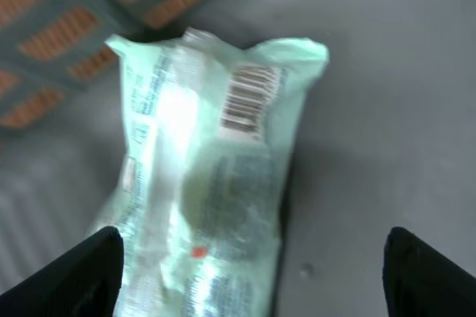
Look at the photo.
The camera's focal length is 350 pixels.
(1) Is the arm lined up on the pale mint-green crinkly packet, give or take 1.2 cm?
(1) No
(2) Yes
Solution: 1
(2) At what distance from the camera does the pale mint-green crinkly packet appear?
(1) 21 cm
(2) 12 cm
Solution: 2
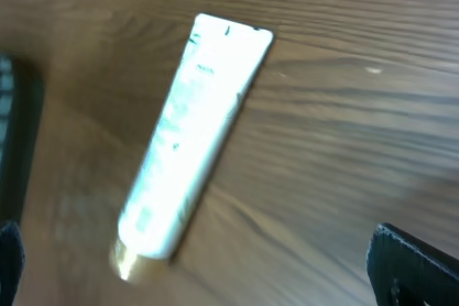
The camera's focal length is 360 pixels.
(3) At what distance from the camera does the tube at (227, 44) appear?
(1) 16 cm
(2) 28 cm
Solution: 2
